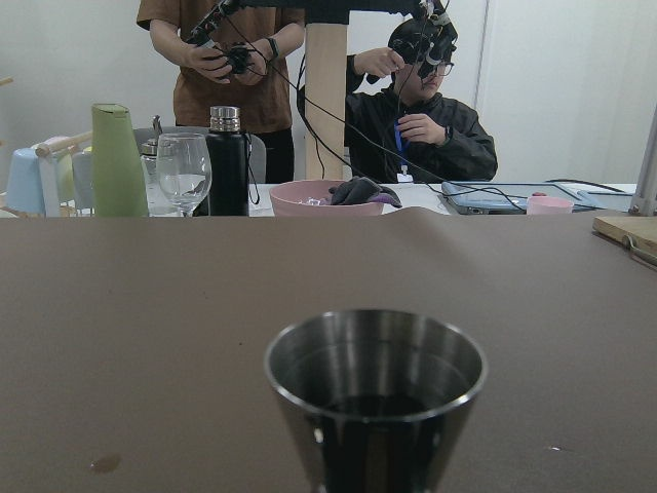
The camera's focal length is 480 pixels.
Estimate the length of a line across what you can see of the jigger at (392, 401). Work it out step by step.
Real size ≈ 4.1 cm
Endpoints: (278, 401), (473, 401)
Size in the image = 473 − 278 = 195 px
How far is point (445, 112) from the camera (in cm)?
154.9
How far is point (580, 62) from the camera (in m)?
2.56
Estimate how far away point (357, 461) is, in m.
0.10
